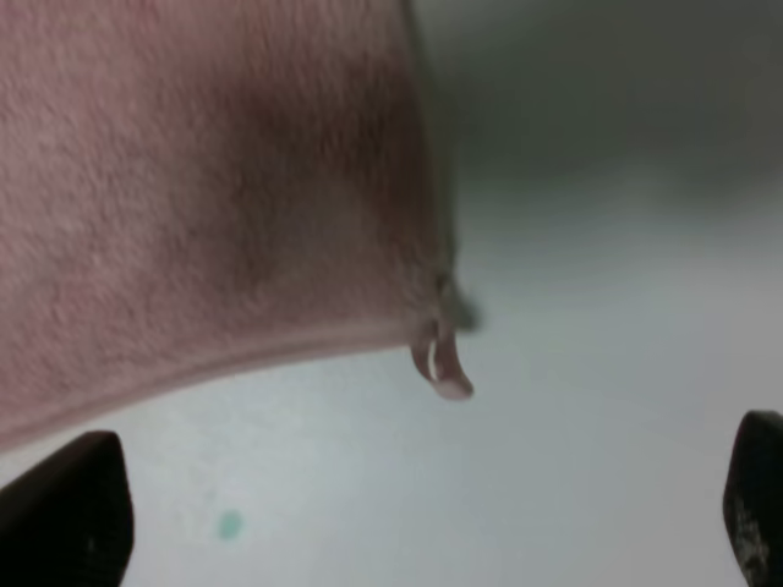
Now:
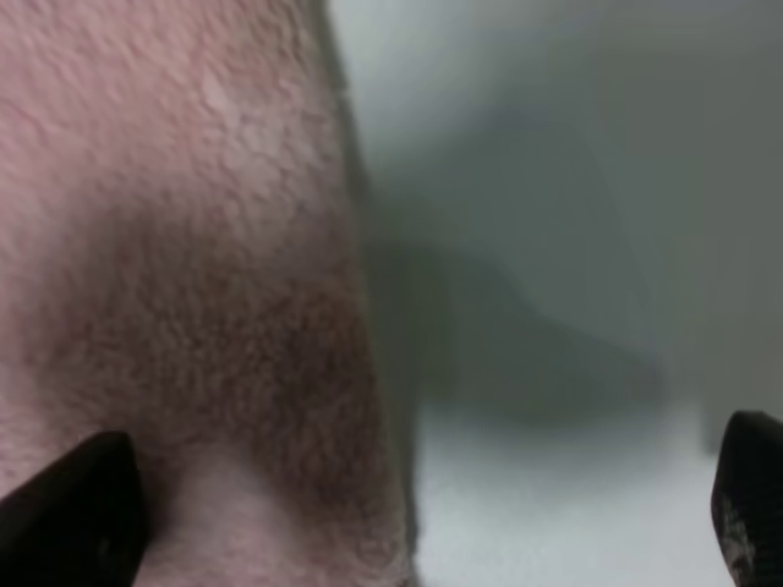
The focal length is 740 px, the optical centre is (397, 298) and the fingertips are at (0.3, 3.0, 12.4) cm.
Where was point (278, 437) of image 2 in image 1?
[363, 158]
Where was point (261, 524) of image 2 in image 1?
[352, 225]
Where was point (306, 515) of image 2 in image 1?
[382, 213]
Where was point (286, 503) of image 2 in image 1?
[369, 206]
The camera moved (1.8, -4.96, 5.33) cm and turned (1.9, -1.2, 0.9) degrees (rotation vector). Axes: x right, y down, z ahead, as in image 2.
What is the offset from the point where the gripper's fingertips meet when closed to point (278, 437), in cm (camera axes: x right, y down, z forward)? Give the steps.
Same point in image 1: (363, 158)
Lens distortion: small
With the camera's turn undone = (363, 158) rotated by (-1.9, 1.2, -0.9) degrees = (377, 184)
Parallax in y = 184 − 437 = -253 px
Pixels from centre = 184 − 298 = -114 px
Depth = (focal length × move down − pixels from centre × move ahead) ÷ parallax = (740 × (-4.96) − (-114) × 5.33) ÷ (-253) = (-3670.4 − (-607.62)) ÷ (-253) = -3062.78 ÷ (-253) = 12.1 cm
Right of the camera = (x − centre x) × depth ÷ focal length = (278 − 397) × 12.1 ÷ 740 = -1.9 cm
Down from the camera = (y − centre y) × depth ÷ focal length = (437 − 298) × 12.1 ÷ 740 = 2.3 cm
From the fingertips = (right, down, depth) − fingertips = (-1.9, 2.3, 12.1) − (0.3, 3.0, 12.4) = (-2.2, -0.7, -0.3) cm
Between the fingers? maybe
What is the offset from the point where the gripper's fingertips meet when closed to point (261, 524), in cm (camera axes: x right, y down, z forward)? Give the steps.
Same point in image 1: (352, 225)
Lens distortion: small
With the camera's turn undone = (352, 225) rotated by (-1.9, 1.2, -0.9) degrees = (367, 250)
Parallax in y = 250 − 524 = -274 px
Pixels from centre = 250 − 298 = -48 px
Depth = (focal length × move down − pixels from centre × move ahead) ÷ parallax = (740 × (-4.96) − (-48) × 5.33) ÷ (-274) = (-3670.4 − (-255.84)) ÷ (-274) = -3414.56 ÷ (-274) = 12.5 cm
Right of the camera = (x − centre x) × depth ÷ focal length = (261 − 397) × 12.5 ÷ 740 = -2.3 cm
Down from the camera = (y − centre y) × depth ÷ focal length = (524 − 298) × 12.5 ÷ 740 = 3.8 cm
From the fingertips = (right, down, depth) − fingertips = (-2.3, 3.8, 12.5) − (0.3, 3.0, 12.4) = (-2.6, 0.8, 0.1) cm
Between the fingers? maybe
